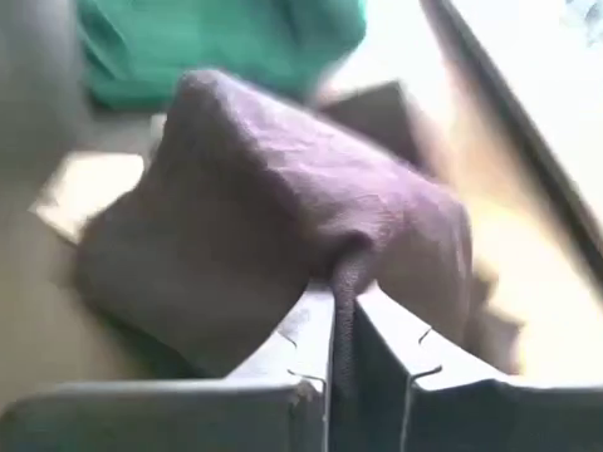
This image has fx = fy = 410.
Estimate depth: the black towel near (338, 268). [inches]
4.2 in
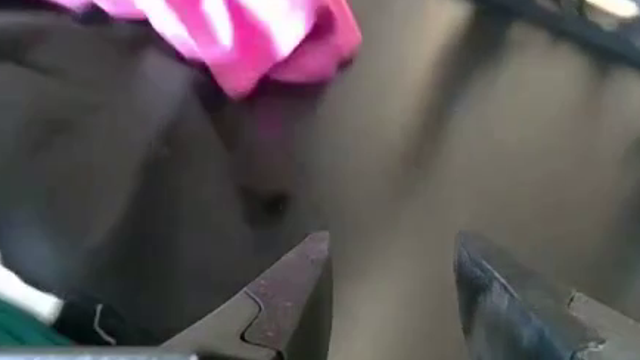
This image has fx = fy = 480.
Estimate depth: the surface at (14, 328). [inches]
8.0 in
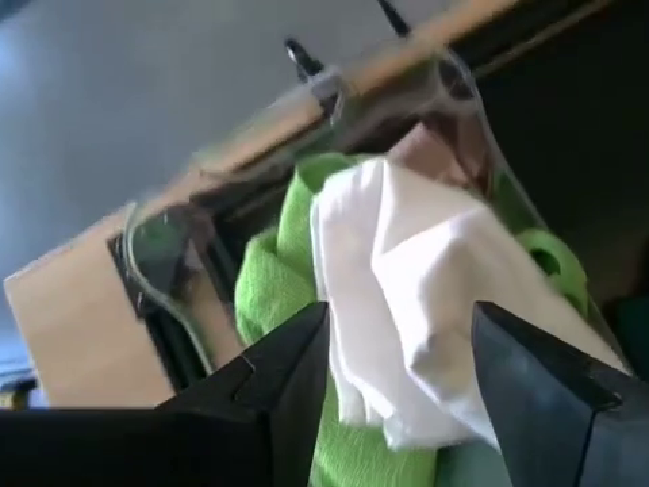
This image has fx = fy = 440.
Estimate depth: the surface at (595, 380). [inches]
2.5 in
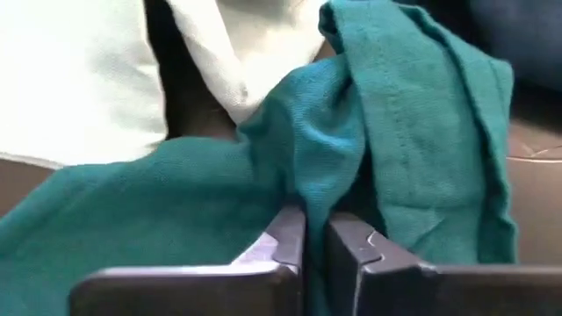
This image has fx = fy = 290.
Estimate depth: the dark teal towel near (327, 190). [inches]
3.3 in
